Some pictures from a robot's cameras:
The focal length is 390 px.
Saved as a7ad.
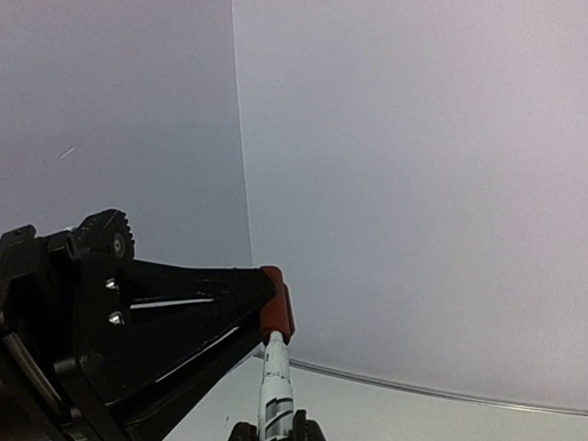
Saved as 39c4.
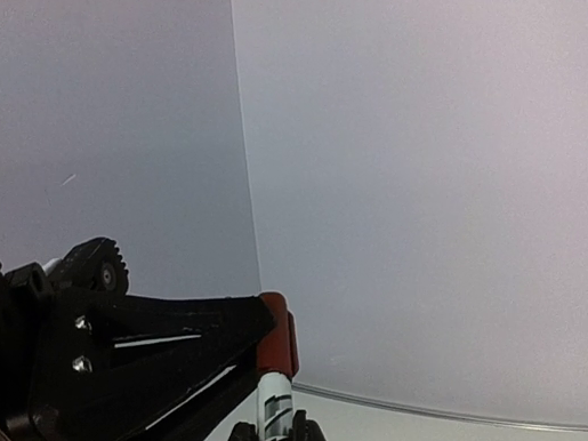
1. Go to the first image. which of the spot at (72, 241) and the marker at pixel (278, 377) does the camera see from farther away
the spot at (72, 241)
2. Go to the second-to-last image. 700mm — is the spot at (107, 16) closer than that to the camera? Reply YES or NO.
YES
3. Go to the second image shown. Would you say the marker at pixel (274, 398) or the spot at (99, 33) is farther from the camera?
the spot at (99, 33)
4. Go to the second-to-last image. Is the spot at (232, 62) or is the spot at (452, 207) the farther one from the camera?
the spot at (232, 62)
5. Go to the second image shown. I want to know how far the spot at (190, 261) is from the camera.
around 660mm
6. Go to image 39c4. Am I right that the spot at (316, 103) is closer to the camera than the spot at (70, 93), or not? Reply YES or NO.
NO
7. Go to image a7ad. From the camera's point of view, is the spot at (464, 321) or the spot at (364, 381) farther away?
the spot at (364, 381)
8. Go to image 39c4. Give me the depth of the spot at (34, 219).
around 425mm
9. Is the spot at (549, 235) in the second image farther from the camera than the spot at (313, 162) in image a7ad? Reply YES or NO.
NO
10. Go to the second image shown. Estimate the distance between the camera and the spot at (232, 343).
around 120mm
